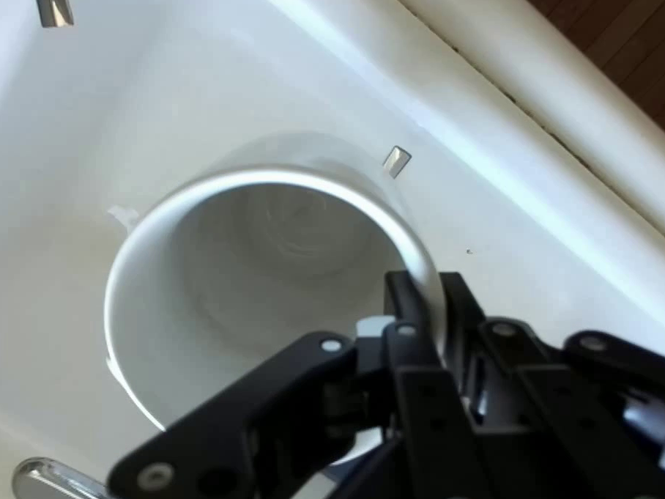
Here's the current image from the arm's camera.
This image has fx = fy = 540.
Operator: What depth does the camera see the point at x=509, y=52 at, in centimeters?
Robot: I'd say 32.1 centimeters.
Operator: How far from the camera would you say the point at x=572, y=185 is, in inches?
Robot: About 13.3 inches.
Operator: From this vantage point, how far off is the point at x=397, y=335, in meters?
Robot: It's about 0.126 meters away.
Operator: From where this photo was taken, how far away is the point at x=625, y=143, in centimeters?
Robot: The depth is 33.8 centimeters.
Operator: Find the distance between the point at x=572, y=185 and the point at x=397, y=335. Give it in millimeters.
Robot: Approximately 258 millimeters.
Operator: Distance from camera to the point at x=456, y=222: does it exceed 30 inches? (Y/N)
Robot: N
